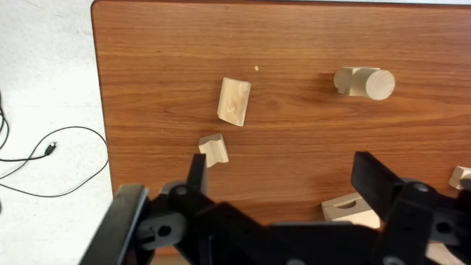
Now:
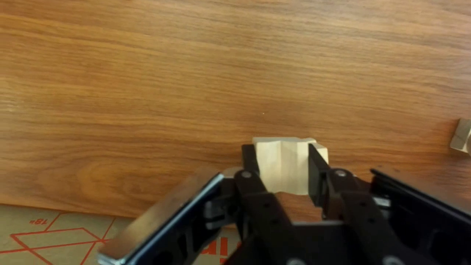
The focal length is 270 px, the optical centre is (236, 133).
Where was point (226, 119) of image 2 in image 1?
[305, 190]
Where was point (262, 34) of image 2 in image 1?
[326, 139]
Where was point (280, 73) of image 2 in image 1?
[339, 159]
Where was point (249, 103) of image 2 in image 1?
[319, 179]
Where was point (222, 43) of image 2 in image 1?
[301, 147]
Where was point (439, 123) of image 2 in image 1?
[439, 175]
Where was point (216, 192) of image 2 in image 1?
on the gripper
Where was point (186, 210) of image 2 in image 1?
on the gripper
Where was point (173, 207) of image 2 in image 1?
on the gripper
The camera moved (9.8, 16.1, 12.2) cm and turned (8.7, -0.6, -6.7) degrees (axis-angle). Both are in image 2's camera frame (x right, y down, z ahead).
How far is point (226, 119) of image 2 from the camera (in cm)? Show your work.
Same point in image 1: (305, 190)
Lens distortion: small
Without the rotation = (305, 190) rotated by (-8.7, 0.6, 6.7) degrees = (301, 243)
Shift in y = 243 − 119 = 124 px
Pixels from centre = 243 − 133 = 110 px
Depth = (focal length × move down − pixels from centre × move ahead) / shift = (270 × 16.1 − 110 × 12.2) / 124 = (4347 − 1342) / 124 = 3005 / 124 = 24.2 cm
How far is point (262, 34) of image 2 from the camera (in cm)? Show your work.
Same point in image 1: (326, 139)
Lens distortion: small
Without the rotation = (326, 139) rotated by (-8.7, 0.6, 6.7) degrees = (327, 191)
Shift in y = 191 − 34 = 157 px
Pixels from centre = 191 − 133 = 58 px
Depth = (focal length × move down − pixels from centre × move ahead) / shift = (270 × 16.1 − 58 × 12.2) / 157 = (4347 − 707.6) / 157 = 3639.4 / 157 = 23.2 cm
